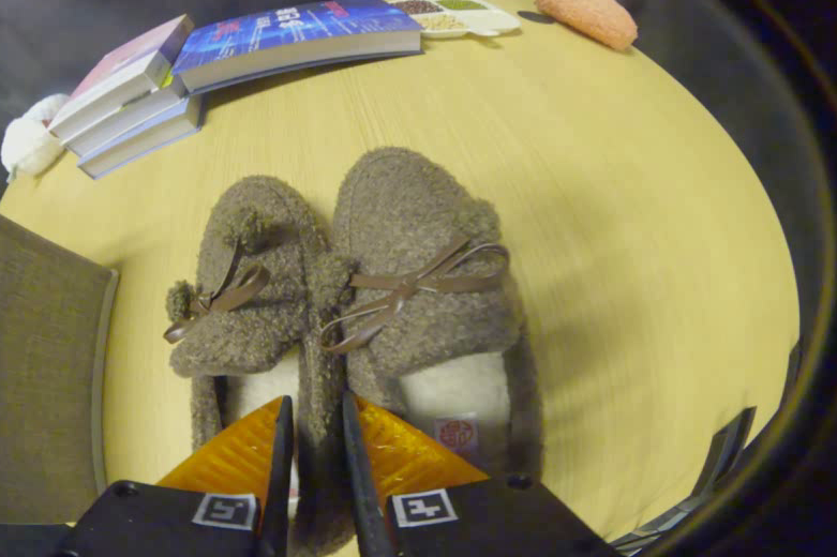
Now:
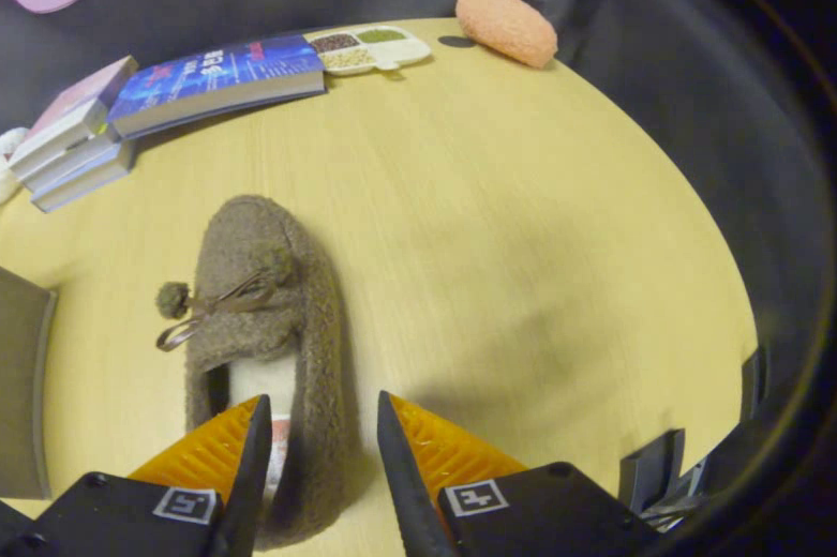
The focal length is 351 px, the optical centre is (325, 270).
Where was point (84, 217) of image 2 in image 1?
[145, 181]
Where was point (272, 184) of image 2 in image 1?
[388, 142]
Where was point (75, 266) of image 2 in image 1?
[139, 238]
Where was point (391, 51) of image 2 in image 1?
[479, 20]
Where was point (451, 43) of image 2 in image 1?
[531, 18]
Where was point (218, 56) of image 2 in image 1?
[292, 12]
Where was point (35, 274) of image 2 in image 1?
[90, 250]
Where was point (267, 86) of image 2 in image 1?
[361, 41]
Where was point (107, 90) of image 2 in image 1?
[167, 44]
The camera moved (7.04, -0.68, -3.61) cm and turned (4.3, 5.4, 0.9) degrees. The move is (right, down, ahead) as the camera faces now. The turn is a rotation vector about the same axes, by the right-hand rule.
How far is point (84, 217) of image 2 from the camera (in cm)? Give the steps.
Same point in image 1: (145, 181)
Lens distortion: too large to triangulate
Depth by eye: about 35.1 cm
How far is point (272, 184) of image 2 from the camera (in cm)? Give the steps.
Same point in image 1: (388, 142)
Lens distortion: too large to triangulate
Depth by eye: about 30.4 cm
